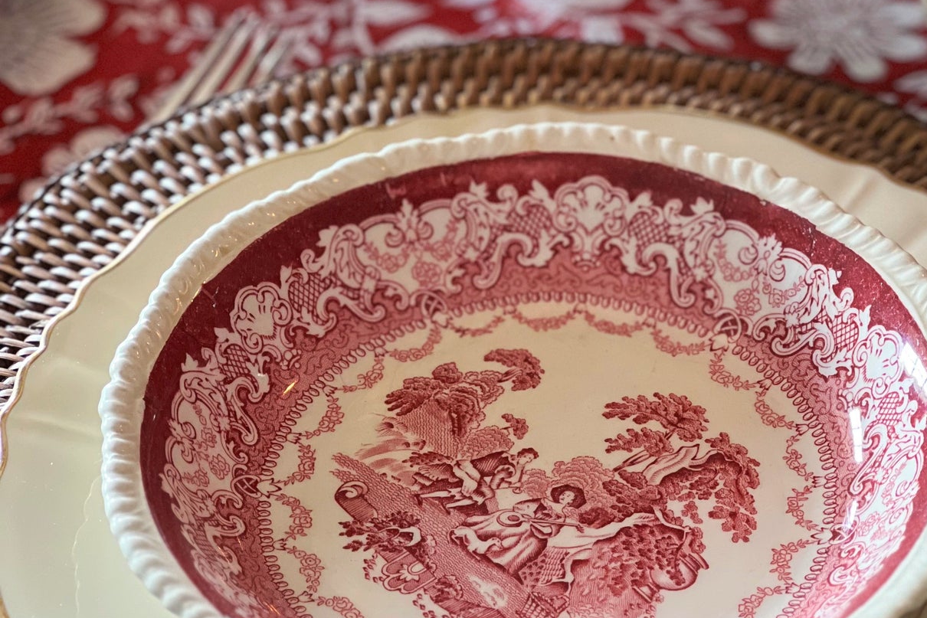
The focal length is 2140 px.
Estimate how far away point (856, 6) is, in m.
0.582
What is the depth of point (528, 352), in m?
0.445
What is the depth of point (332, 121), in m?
0.479
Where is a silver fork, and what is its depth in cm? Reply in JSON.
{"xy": [226, 65], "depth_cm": 55.7}
